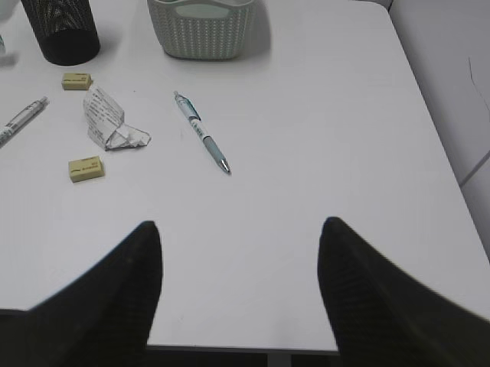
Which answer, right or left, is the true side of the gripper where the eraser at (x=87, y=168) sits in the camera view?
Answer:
left
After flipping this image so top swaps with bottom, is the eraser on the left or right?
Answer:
left
